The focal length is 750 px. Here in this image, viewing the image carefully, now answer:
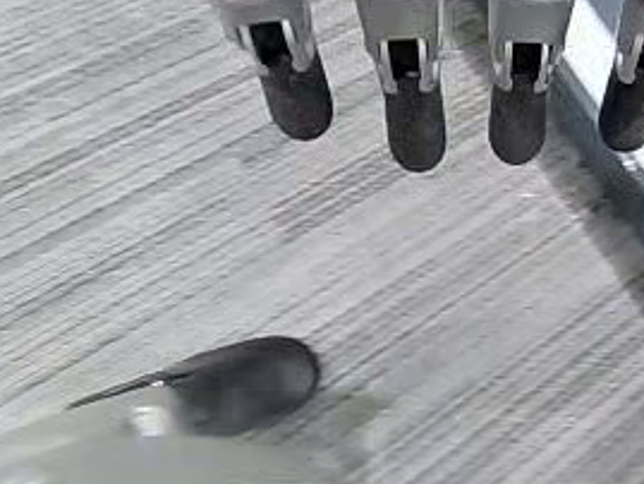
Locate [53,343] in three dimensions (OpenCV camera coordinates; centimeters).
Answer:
(-18.0, 7.1, 56.7)

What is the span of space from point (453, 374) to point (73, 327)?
0.271 m

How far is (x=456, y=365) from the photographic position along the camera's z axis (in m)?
0.555

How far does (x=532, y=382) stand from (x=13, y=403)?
362mm

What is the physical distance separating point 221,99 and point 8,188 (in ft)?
0.529

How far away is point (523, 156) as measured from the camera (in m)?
0.180

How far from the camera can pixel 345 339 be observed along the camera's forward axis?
1.844 ft

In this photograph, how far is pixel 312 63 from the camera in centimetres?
15.3

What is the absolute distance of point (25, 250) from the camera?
58.2 cm

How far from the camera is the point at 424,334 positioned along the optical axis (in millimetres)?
561

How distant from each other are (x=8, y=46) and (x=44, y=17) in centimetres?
3.4

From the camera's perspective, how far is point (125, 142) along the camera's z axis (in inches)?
23.52

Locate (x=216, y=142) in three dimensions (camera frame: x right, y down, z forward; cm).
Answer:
(-7.7, -7.6, 59.7)

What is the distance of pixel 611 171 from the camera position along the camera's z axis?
1.850ft

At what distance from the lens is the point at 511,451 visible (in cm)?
53.9

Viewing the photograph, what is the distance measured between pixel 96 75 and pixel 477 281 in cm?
32.7

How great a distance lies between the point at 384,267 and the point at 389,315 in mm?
37

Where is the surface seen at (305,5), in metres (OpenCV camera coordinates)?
(-0.003, -0.043, 0.139)
